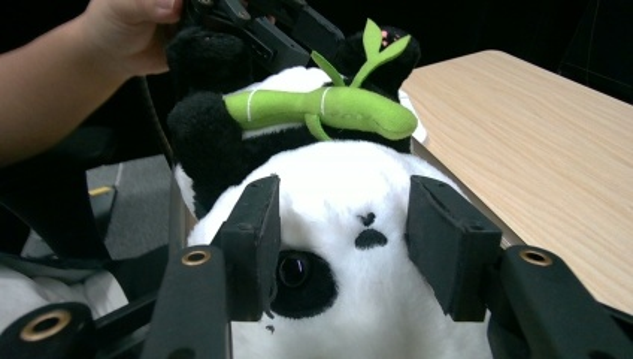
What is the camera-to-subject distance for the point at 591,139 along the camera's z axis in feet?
1.291

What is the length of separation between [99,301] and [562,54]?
190.6 cm

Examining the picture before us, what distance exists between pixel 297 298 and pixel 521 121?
457 mm

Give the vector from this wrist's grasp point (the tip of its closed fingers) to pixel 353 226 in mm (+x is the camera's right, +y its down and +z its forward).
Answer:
(2, 8, -15)

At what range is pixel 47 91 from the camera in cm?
29.0

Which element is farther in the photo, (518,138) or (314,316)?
(518,138)

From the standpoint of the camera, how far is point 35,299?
30.4 centimetres

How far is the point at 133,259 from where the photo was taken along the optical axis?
1.453 feet

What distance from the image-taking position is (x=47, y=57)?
27.1cm

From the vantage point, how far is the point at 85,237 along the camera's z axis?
46.7cm

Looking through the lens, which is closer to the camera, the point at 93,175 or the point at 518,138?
the point at 518,138

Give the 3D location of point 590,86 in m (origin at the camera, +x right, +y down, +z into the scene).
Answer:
(1.239, -0.419, 1.454)

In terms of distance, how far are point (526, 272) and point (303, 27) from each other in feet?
0.755

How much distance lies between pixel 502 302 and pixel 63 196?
510mm

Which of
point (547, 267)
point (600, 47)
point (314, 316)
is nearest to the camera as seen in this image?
point (547, 267)

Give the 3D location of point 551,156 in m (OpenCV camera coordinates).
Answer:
(0.278, -0.027, 0.380)

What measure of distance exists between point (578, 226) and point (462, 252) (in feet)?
1.052

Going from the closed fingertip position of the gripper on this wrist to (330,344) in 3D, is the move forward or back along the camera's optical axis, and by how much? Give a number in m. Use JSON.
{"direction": "back", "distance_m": 0.018}

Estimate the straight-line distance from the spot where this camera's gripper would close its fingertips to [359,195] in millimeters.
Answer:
15

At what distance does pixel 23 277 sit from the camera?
318 millimetres

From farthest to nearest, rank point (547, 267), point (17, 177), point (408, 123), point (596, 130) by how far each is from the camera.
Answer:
point (596, 130) > point (17, 177) > point (408, 123) > point (547, 267)

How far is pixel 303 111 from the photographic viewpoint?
0.454ft

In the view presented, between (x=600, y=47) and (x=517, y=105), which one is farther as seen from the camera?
(x=600, y=47)

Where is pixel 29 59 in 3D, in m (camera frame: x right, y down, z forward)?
(-0.245, -0.102, 0.276)

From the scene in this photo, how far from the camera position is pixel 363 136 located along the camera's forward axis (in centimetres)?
14.2

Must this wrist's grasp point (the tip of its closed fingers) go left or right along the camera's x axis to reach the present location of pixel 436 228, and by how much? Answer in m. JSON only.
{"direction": "right", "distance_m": 0.022}

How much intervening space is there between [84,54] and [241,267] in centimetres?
28.5
